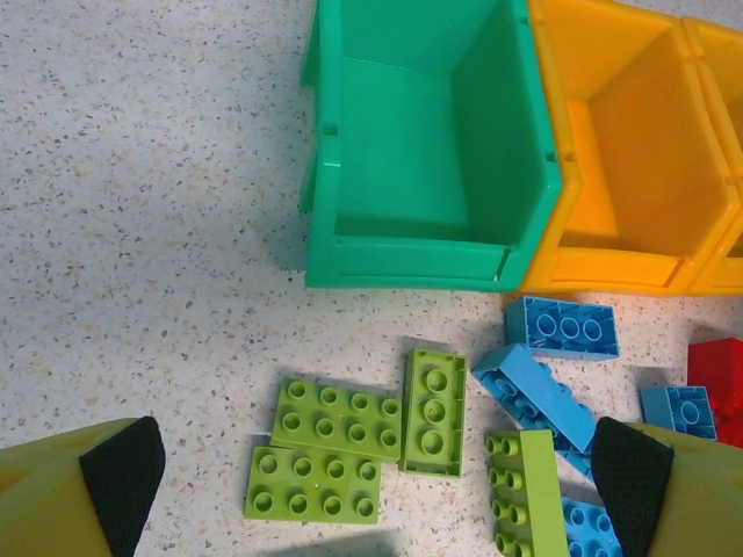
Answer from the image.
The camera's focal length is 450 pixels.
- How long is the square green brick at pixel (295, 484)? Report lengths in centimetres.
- 6cm
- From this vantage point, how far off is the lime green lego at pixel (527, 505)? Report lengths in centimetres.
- 22cm
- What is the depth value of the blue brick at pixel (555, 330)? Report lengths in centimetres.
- 26cm
